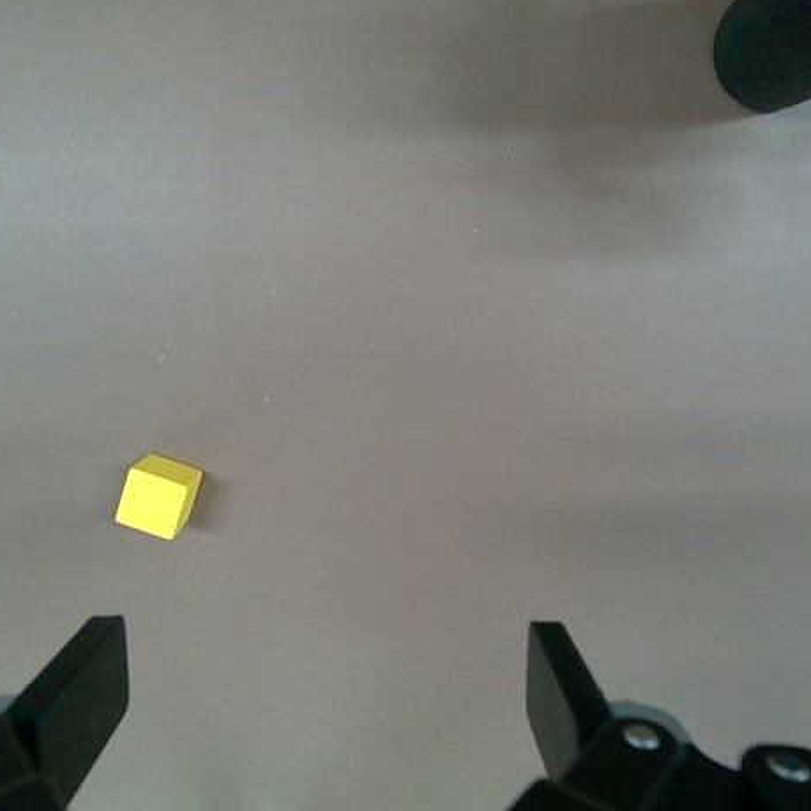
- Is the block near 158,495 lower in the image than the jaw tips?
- No.
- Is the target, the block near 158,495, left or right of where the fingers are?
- Hmm, left.
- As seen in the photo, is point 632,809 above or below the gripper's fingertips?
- Point 632,809 appears below the gripper's fingertips in the photo.
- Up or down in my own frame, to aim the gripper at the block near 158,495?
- Move the gripper down.
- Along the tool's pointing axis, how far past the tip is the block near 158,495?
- About 38.5 centimetres.
